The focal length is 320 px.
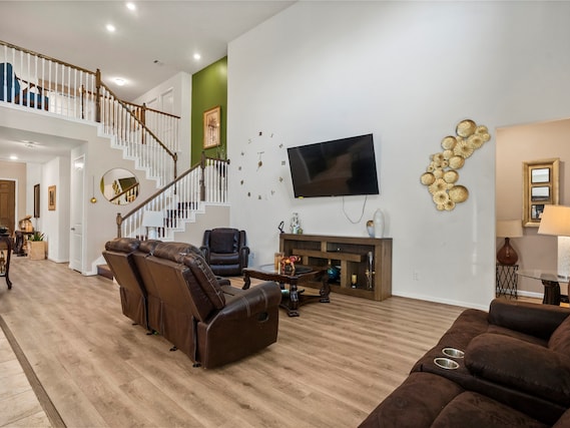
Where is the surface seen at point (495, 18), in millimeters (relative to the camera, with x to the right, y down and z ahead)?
(2602, -2416, 3975)

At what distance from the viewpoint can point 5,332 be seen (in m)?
3.27

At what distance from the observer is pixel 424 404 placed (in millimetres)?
1168

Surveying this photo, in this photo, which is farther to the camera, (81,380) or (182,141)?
(182,141)

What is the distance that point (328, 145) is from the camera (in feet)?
17.7

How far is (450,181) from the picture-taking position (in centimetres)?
430

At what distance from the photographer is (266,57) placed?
265 inches

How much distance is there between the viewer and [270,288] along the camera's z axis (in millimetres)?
2802

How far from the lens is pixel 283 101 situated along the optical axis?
6344 millimetres

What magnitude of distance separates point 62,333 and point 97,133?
4788mm

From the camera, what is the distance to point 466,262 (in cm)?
420

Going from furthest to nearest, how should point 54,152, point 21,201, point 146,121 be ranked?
1. point 21,201
2. point 146,121
3. point 54,152

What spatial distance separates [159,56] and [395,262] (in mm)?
7634

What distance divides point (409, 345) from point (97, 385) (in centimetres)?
255

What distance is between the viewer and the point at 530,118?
12.4ft

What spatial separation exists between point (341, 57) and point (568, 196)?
394cm

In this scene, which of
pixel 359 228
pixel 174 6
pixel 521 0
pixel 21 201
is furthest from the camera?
pixel 21 201

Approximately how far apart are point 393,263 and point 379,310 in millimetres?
971

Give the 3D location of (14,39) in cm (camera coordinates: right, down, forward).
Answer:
(-639, -412, 772)

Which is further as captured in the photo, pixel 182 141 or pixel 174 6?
pixel 182 141

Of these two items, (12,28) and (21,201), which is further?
(21,201)

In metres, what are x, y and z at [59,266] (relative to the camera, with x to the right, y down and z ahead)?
(-5.27, 1.22, 7.63)

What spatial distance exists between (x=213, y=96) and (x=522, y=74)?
22.3ft
